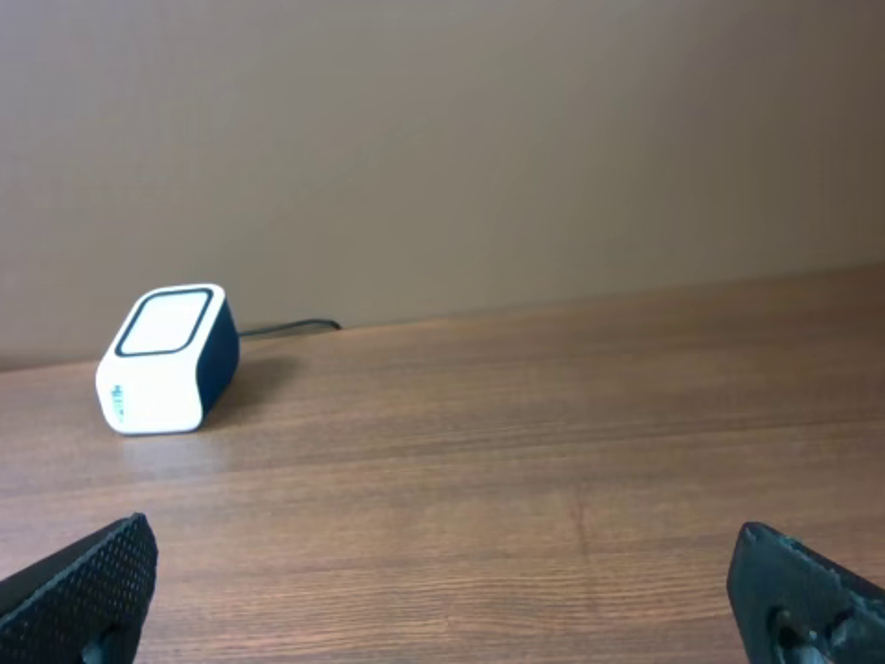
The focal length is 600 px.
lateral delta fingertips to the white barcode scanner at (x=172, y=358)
left 221 mm
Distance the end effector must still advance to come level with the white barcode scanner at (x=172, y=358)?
about 355 mm
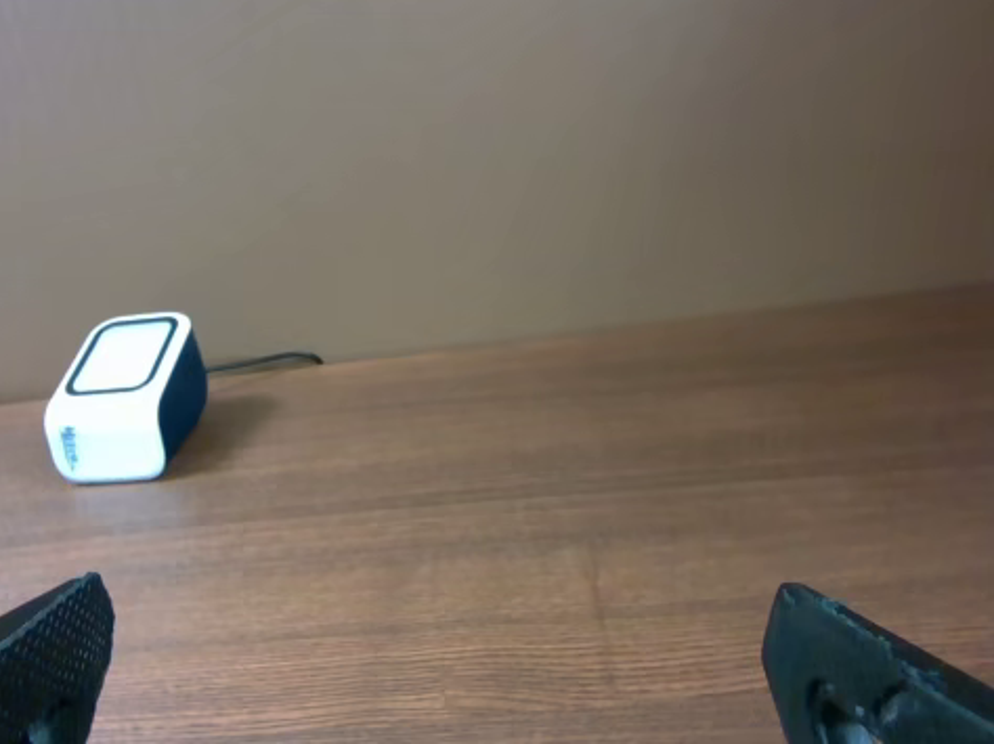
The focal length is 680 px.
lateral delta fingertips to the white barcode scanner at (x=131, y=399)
left 220 mm
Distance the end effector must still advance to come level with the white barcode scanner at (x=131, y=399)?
about 353 mm
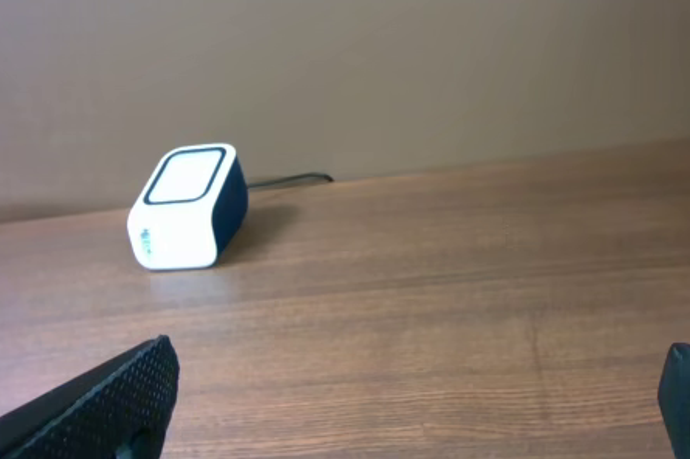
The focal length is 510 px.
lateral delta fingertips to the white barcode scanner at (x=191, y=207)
left 221 mm
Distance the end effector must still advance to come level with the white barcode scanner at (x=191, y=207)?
about 354 mm
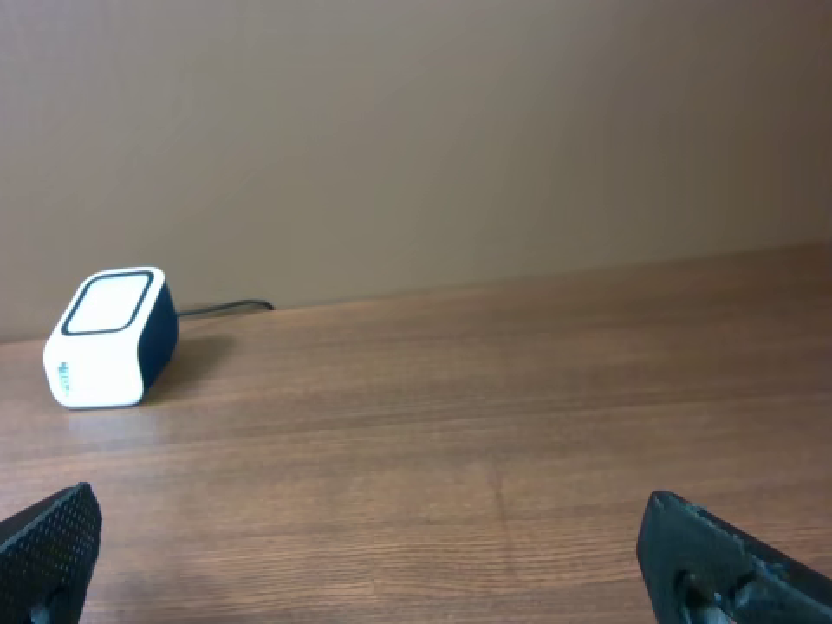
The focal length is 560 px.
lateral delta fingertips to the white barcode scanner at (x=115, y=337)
left 221 mm
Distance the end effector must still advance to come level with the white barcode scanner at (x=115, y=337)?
about 355 mm
